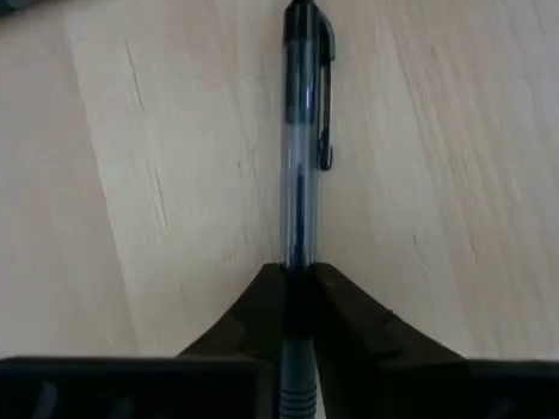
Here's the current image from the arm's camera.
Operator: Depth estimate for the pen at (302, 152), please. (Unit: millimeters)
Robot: 85
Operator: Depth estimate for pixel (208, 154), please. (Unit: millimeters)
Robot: 88
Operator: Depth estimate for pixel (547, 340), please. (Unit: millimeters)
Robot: 83
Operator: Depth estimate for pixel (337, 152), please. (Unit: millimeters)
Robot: 85
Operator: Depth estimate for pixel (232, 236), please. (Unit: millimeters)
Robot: 88
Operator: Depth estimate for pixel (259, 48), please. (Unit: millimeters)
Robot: 86
